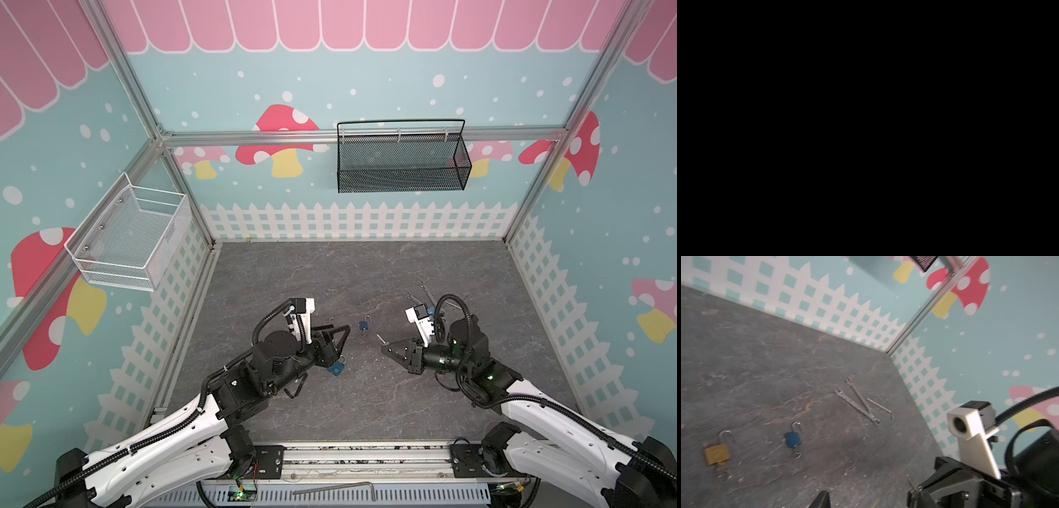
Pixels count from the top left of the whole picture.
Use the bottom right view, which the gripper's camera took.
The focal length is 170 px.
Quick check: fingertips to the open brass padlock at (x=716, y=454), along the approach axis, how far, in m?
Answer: 0.136 m.
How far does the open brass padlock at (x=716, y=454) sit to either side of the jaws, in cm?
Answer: 22.9 cm left.
